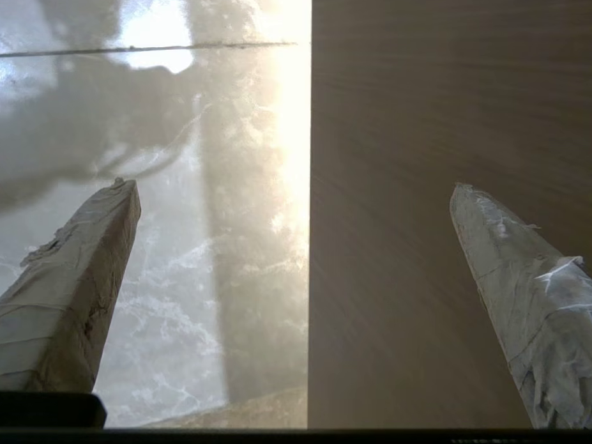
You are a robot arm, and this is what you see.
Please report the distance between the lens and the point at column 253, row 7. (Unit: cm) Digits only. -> 49.7
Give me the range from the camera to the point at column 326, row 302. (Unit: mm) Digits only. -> 367
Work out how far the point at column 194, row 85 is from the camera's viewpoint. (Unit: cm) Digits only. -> 50.5
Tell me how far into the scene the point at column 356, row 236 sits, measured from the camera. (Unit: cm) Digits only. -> 29.5
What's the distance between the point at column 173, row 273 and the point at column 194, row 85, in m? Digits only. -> 0.265
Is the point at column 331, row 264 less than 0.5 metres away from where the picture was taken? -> yes
